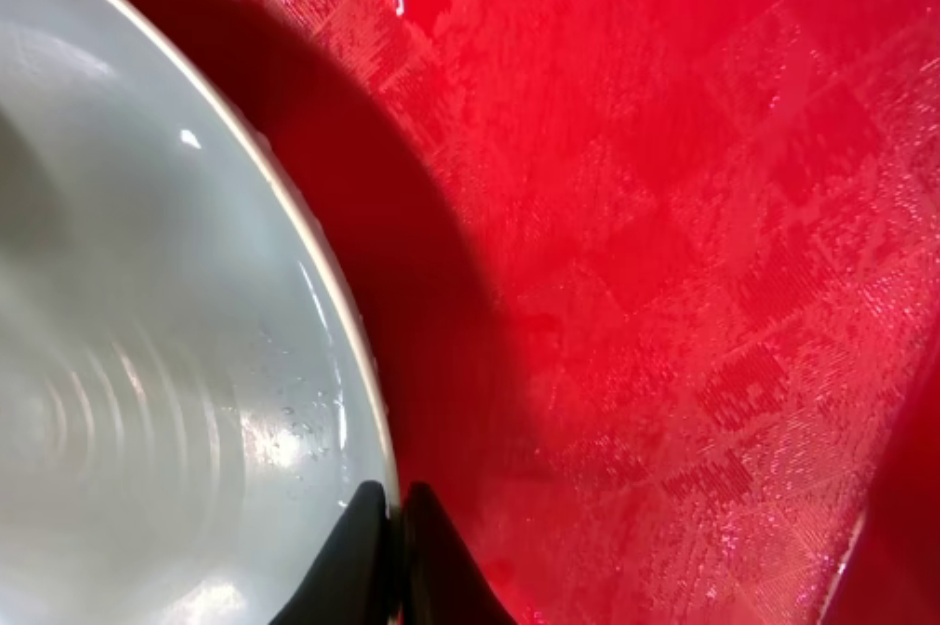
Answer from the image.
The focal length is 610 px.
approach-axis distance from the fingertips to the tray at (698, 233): 0.8 centimeters
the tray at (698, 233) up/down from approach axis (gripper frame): Up: 4.3 centimeters
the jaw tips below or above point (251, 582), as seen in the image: Above
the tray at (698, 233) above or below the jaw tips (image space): Above
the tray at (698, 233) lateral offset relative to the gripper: Right: 4.3 centimeters
